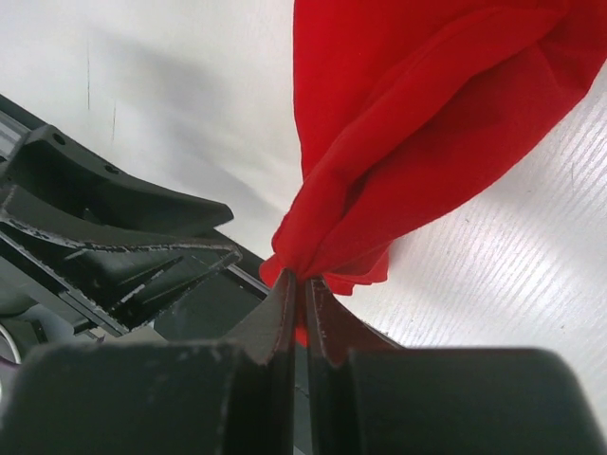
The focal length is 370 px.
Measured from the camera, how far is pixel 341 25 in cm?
21.2

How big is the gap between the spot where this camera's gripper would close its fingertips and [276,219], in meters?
0.145

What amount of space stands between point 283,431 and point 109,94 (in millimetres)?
368

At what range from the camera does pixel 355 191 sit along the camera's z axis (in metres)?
0.160

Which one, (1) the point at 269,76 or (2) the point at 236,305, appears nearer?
(1) the point at 269,76

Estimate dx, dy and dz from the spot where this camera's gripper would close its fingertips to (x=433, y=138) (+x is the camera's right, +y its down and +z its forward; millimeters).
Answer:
(60, -58, 23)

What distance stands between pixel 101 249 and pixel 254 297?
0.164 meters

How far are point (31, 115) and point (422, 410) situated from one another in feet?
1.728

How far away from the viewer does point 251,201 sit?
297 mm

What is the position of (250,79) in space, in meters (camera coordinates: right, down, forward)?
(-0.040, -0.105, 0.265)

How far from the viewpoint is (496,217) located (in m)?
0.211

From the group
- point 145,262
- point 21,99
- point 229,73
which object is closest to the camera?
point 145,262

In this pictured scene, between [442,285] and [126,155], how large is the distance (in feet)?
1.008

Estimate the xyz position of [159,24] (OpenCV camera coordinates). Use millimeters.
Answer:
(-116, -159, 292)

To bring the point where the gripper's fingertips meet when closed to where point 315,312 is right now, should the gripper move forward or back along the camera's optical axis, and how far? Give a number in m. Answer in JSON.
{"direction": "back", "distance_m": 0.053}

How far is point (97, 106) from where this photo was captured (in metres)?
0.361

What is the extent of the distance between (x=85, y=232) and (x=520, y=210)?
0.223 metres

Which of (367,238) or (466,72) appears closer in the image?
(367,238)

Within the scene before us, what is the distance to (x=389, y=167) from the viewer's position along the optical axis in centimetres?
16.4

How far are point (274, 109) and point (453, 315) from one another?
18.4 cm

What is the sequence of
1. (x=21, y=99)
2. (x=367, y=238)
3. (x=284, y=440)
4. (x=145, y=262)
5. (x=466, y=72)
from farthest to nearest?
(x=21, y=99) → (x=145, y=262) → (x=466, y=72) → (x=367, y=238) → (x=284, y=440)

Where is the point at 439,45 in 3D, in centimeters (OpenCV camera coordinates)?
(6.2, -8.6, 17.6)

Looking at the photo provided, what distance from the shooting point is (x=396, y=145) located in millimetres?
166

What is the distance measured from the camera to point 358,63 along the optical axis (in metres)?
0.214

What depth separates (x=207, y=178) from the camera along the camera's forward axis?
1.035 feet

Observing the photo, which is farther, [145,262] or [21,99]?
[21,99]

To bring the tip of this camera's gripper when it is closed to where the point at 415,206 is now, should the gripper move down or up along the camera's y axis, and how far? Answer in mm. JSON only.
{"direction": "up", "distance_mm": 27}
